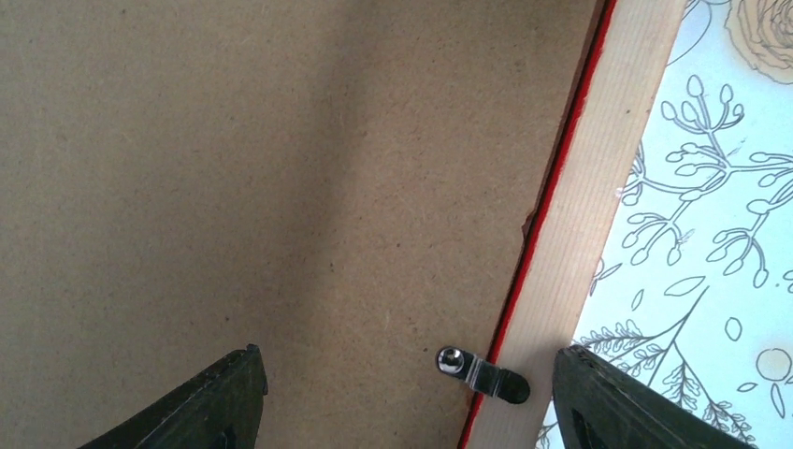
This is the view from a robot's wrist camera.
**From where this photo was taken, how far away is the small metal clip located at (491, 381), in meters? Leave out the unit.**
0.113

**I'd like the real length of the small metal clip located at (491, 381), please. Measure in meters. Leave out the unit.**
0.027

